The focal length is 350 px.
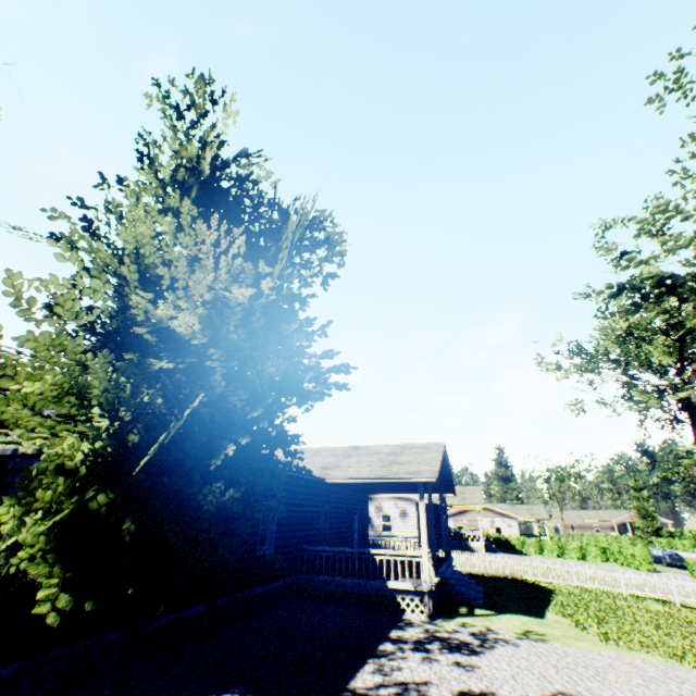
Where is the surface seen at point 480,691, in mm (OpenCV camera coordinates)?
(2668, 6929, 7027)

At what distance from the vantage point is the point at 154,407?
2477 mm

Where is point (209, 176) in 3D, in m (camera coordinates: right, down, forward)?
(-1.91, -2.36, 4.79)

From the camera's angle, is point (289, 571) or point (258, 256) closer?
point (258, 256)

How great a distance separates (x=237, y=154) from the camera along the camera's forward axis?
4664 millimetres

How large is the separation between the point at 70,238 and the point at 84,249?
199cm

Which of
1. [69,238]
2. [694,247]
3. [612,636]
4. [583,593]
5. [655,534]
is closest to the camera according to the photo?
[694,247]

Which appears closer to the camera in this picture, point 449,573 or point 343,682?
point 343,682

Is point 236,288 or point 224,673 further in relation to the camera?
point 224,673

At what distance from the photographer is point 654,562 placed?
39.7 m

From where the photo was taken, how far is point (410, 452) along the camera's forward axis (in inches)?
652

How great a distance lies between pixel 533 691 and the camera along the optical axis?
23.9ft

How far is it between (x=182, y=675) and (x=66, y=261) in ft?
25.2

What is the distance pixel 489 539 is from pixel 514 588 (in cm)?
3398

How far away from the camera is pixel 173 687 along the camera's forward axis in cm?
602

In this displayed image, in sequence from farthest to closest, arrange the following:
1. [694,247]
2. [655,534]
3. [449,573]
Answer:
[655,534], [449,573], [694,247]

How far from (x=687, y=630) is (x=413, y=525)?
56.7 ft

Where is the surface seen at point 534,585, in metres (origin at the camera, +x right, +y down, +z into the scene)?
(10.62, 13.53, 19.81)

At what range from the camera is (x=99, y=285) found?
10.8 feet

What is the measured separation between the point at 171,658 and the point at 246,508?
264 inches

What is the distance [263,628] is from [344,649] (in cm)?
238

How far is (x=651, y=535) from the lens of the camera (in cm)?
6397

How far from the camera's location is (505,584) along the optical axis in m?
18.9
